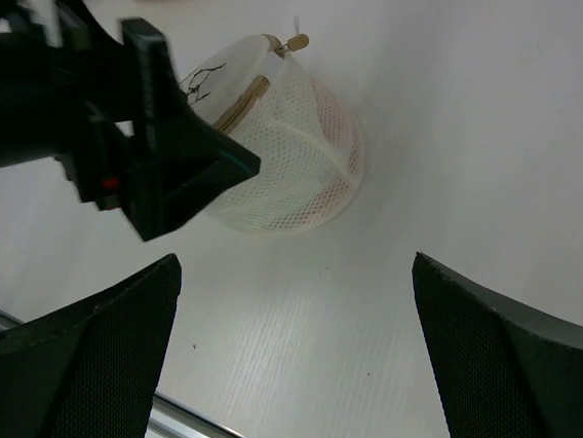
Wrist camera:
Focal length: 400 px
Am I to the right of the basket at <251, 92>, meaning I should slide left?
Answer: yes
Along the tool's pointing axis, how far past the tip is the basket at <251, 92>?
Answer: Around 16.3 centimetres to go.
